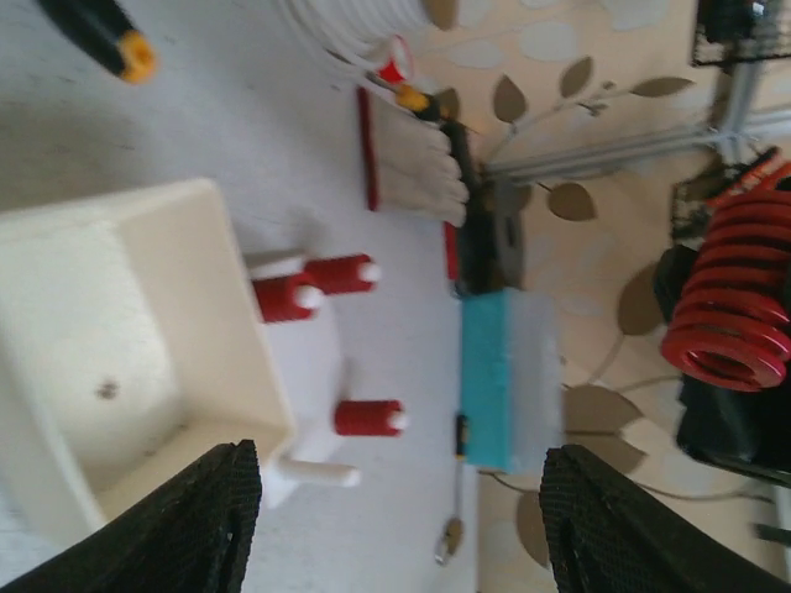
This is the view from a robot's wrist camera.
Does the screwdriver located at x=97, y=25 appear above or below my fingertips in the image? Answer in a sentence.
The screwdriver located at x=97, y=25 appears above the fingertips in the image.
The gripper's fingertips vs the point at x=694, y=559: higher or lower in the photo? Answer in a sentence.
The gripper's fingertips are higher in the photo.
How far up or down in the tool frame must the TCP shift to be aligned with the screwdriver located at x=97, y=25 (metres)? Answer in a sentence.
The up/down move of the end effector in its own frame that lines it up with the screwdriver located at x=97, y=25 is 0.093 metres up.
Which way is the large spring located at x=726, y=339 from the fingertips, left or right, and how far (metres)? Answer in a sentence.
The sideways correction needed to align the end effector with the large spring located at x=726, y=339 is 0.093 metres to the right.
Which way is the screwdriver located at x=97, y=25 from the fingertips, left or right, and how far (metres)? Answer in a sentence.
The sideways correction needed to align the end effector with the screwdriver located at x=97, y=25 is 0.151 metres to the left.
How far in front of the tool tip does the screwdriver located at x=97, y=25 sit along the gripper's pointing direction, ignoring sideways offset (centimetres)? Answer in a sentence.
The forward offset of the screwdriver located at x=97, y=25 from the gripper's fingertips along the approach axis is 19.3 centimetres.
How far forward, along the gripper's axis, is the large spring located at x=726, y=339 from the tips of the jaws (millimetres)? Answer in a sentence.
The forward distance from the fingertips along the gripper's axis to the large spring located at x=726, y=339 is 50 millimetres.
